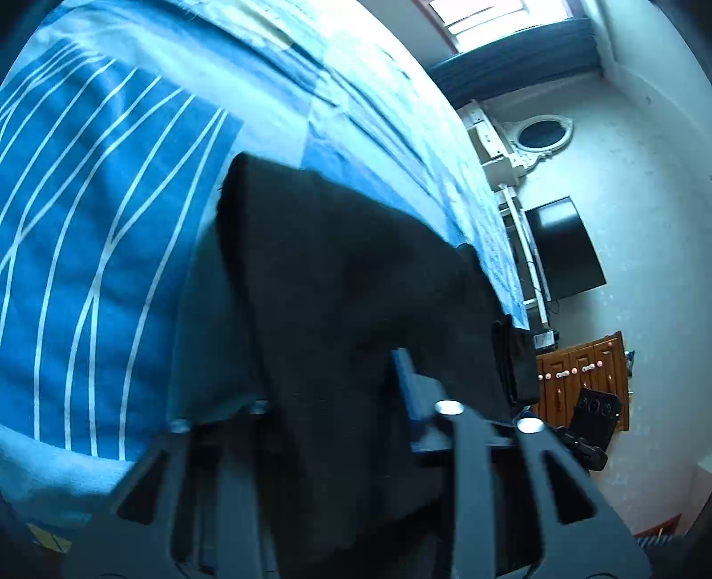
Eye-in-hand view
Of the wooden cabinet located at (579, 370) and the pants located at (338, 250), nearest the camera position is the pants.
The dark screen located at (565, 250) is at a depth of 165 centimetres.
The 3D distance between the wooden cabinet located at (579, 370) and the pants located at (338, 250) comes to 185 centimetres.
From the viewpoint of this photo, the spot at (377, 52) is 45 centimetres away.
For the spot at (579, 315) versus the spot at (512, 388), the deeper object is the spot at (579, 315).
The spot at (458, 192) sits 48 centimetres from the camera.
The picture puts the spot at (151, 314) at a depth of 7 centimetres.
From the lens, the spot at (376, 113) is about 28 centimetres away.
